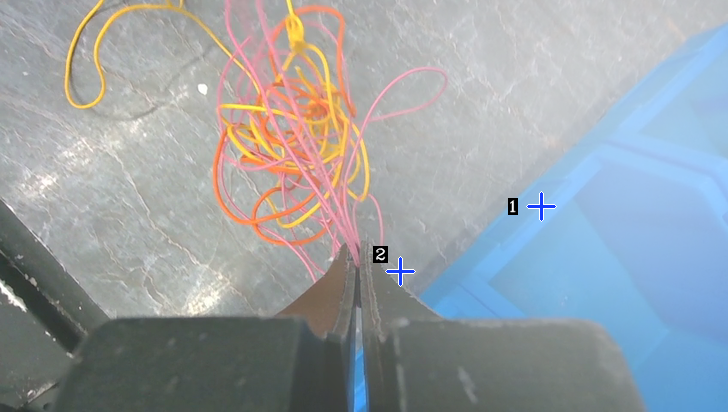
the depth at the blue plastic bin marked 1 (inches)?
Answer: The camera sees the blue plastic bin marked 1 at a depth of 10.6in.
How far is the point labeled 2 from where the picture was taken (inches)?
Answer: The point labeled 2 lies at roughly 12.0in from the camera.
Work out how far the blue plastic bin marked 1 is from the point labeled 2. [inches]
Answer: The direct distance between the blue plastic bin marked 1 and the point labeled 2 works out to 4.7in.
